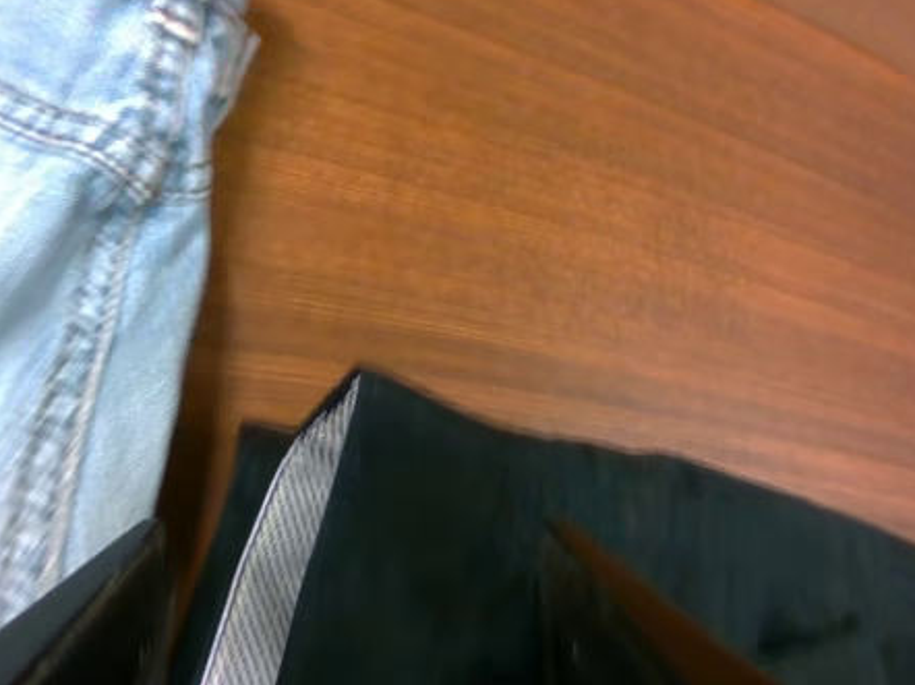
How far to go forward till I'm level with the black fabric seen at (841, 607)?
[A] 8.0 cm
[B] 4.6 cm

A

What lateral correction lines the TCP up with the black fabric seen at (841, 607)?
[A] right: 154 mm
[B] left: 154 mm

A

